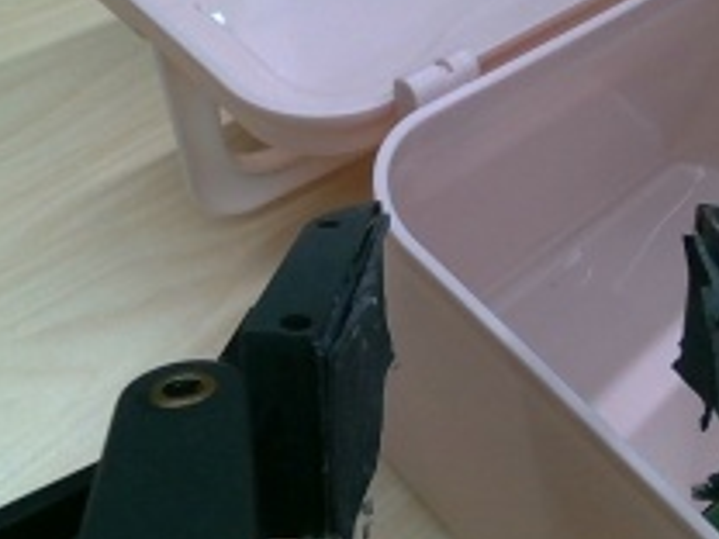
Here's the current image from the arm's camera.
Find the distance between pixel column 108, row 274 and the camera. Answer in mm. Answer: It's about 287 mm away.
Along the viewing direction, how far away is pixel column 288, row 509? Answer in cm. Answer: Estimated at 8.1 cm.
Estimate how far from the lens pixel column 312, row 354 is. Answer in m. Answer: 0.077 m or so.
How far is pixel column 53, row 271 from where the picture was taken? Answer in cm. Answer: That's 28.6 cm.
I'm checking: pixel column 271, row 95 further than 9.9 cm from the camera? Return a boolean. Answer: True
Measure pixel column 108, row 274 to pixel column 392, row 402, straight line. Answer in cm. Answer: My estimate is 12.9 cm.
